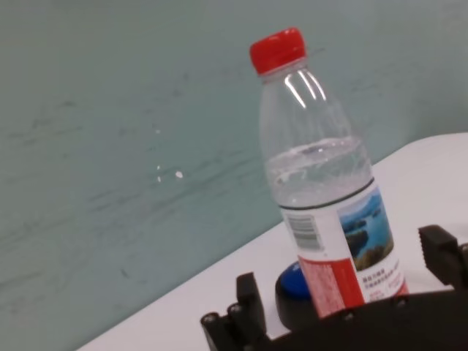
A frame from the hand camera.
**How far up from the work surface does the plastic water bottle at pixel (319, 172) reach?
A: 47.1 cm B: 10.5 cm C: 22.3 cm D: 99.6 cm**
C: 22.3 cm

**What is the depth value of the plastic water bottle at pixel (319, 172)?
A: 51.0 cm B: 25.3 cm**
B: 25.3 cm

